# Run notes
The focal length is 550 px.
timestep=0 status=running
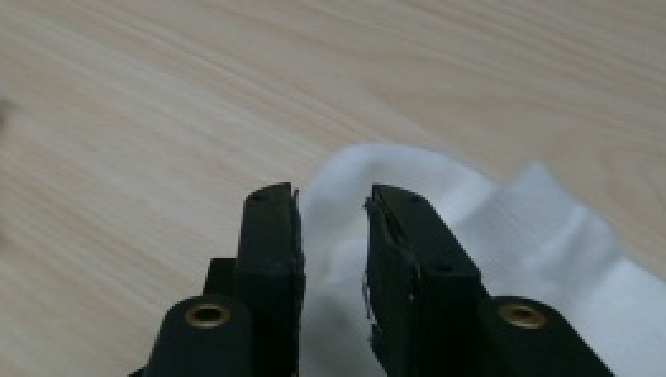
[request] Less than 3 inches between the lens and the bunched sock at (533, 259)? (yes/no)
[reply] No
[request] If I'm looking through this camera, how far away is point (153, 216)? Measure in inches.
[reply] ~6.3 inches
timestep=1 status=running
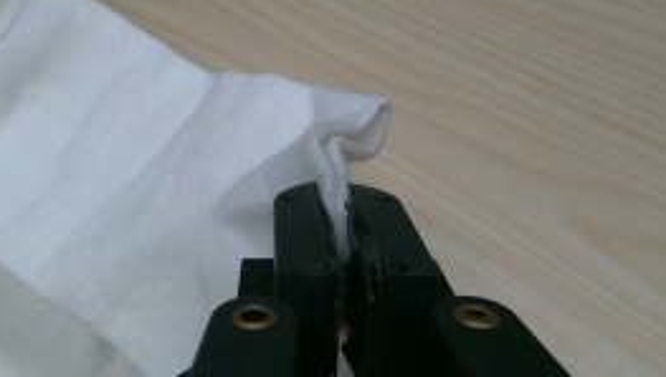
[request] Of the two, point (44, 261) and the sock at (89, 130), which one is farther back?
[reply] The sock at (89, 130)
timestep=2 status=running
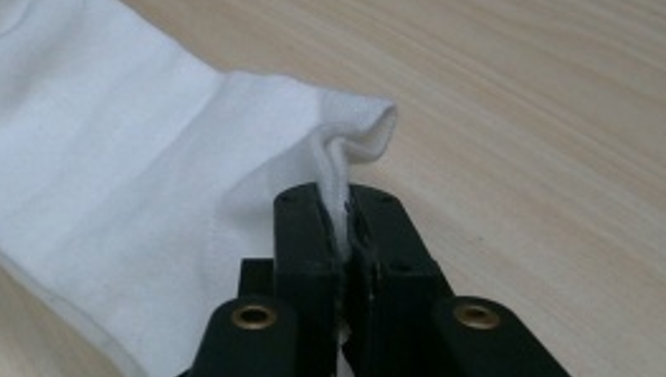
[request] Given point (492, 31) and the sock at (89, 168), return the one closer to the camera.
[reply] The sock at (89, 168)
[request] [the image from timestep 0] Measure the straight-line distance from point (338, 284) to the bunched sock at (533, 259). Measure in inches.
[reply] ~1.9 inches
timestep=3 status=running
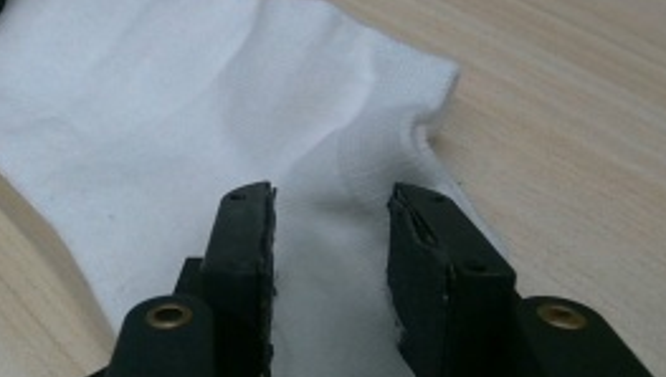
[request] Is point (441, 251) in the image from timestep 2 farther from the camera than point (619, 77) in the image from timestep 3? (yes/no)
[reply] Yes
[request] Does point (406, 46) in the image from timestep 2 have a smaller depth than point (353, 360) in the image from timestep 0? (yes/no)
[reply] No
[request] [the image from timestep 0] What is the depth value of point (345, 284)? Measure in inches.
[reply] ~4.5 inches
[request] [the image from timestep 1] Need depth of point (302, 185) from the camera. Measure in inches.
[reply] ~4.2 inches
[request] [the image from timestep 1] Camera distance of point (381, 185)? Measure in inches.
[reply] ~8.0 inches
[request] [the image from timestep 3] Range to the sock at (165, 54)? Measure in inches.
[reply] ~5.4 inches
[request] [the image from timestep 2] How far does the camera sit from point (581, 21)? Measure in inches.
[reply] ~9.3 inches
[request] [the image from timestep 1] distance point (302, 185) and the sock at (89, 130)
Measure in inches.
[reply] ~3.3 inches
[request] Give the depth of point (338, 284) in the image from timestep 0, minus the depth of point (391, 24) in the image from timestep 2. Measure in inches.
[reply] -4.8 inches
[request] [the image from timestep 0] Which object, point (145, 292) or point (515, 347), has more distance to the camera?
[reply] Point (145, 292)
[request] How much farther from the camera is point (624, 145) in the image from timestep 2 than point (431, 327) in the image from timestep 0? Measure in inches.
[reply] 5.0 inches
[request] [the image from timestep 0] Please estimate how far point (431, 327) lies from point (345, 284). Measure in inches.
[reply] ~1.6 inches
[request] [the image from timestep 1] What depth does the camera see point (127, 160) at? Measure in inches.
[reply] ~6.0 inches
